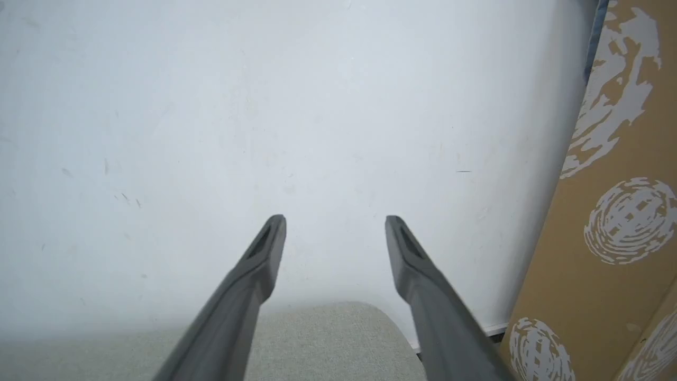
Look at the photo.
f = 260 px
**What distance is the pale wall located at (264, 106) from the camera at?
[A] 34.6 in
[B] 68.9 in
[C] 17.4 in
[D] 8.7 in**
[C] 17.4 in

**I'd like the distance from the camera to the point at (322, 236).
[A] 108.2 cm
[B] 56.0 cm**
[B] 56.0 cm

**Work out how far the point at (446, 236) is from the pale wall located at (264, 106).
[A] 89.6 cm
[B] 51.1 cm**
[B] 51.1 cm

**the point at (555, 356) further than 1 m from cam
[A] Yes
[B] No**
[B] No

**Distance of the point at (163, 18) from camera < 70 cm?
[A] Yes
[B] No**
[A] Yes

